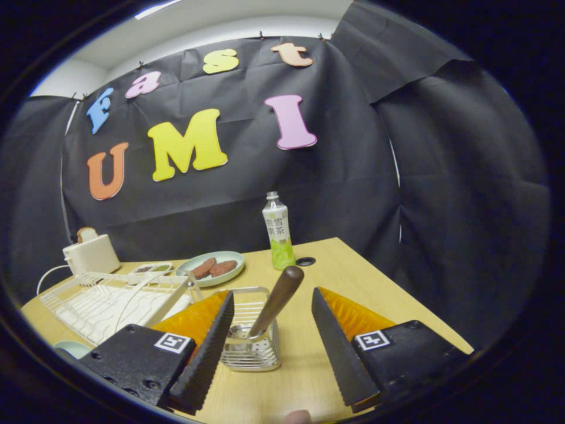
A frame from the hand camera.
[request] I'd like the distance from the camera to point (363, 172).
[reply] approximately 73.9cm
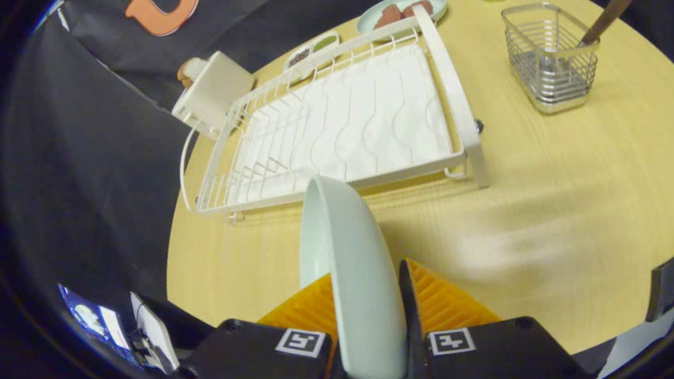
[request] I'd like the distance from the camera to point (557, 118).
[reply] approximately 17.8cm
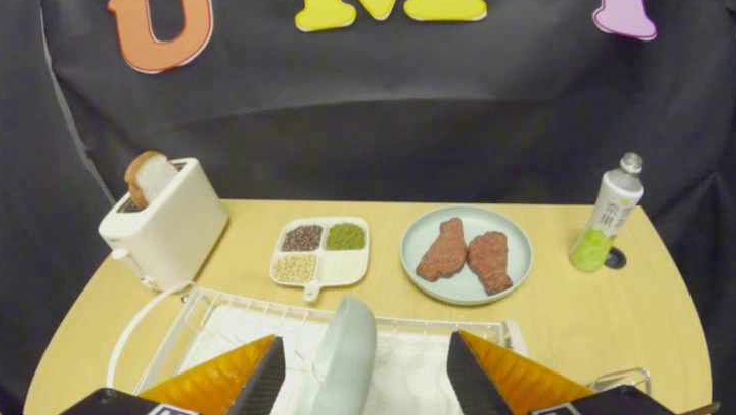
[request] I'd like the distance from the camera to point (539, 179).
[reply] approximately 67.5cm
